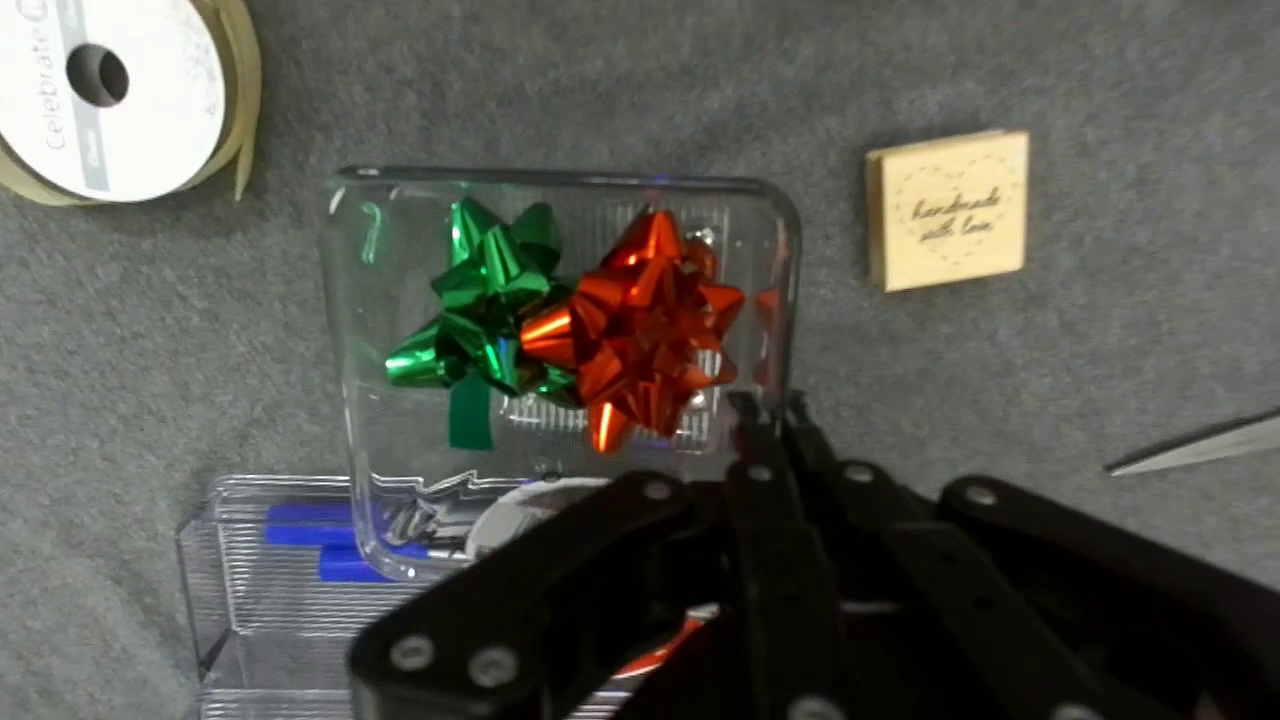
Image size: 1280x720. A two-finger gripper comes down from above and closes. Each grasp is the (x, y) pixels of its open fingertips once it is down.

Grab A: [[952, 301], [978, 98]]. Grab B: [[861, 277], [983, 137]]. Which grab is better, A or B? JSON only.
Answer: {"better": "A", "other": "finger_hits_object"}

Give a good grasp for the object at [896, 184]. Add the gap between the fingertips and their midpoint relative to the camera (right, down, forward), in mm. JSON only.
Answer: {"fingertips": [[916, 293], [924, 118]], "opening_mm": 68, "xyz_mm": [109, -60, 286]}

